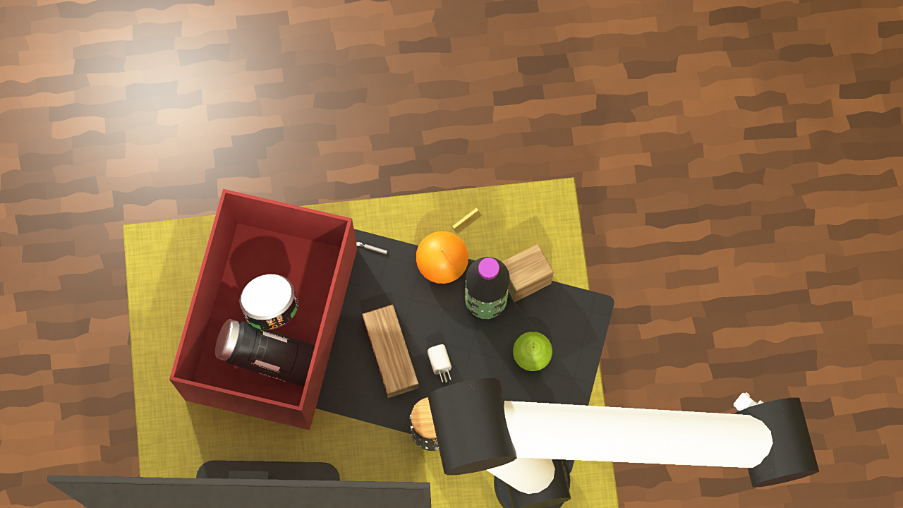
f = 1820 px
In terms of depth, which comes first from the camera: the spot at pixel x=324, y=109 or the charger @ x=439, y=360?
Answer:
The charger @ x=439, y=360.
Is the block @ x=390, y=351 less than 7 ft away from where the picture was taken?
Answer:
No.
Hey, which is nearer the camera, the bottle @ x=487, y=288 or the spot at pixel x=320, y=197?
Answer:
The bottle @ x=487, y=288.
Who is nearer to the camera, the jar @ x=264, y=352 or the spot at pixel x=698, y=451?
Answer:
The spot at pixel x=698, y=451.
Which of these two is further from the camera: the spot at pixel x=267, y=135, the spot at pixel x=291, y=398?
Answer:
The spot at pixel x=267, y=135.
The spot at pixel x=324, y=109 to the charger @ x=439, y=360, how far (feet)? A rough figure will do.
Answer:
~3 ft.
